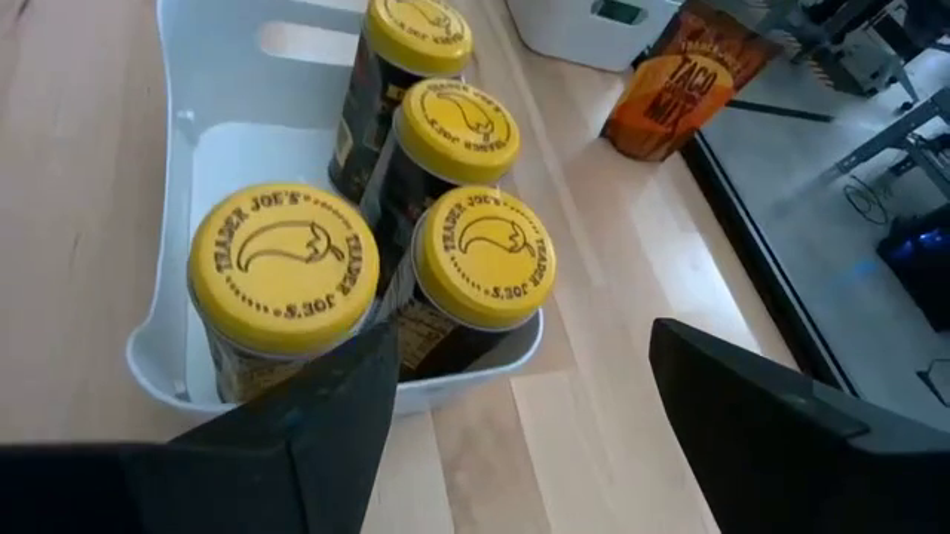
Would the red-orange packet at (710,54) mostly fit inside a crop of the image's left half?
no
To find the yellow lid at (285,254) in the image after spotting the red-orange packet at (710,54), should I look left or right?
left
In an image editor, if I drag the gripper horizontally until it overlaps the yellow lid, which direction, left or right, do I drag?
left
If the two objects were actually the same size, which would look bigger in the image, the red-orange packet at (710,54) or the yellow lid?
the yellow lid
